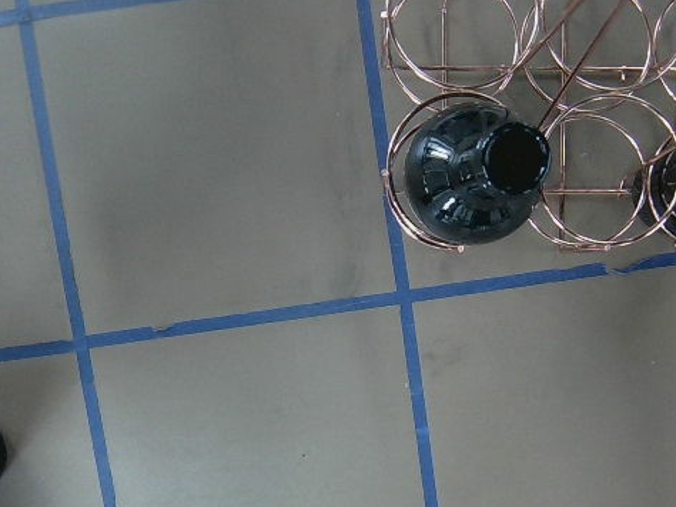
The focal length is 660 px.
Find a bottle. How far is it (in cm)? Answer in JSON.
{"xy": [478, 164], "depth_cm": 27.1}
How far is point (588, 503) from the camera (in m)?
0.52
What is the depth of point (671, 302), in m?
0.51
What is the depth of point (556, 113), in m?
0.49
